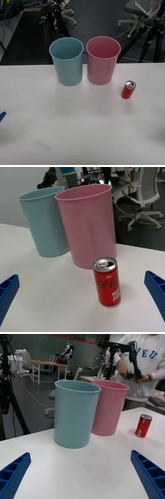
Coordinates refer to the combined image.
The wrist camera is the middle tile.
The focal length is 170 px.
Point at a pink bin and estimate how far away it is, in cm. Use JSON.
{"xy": [87, 224], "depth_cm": 44.6}
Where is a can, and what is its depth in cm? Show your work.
Position in the image: (107, 282)
Edges: (104, 256), (109, 307)
Size in pixels = √((109 - 104)² + (307 - 256)²) = 51 px
Actual size ≈ 11.3 cm
Distance = focal length × actual size / size in pixels = 170 × 11.3 / 51 = 37.7 cm
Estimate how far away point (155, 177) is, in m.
2.40
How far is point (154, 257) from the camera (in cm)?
50.9
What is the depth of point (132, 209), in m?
3.08
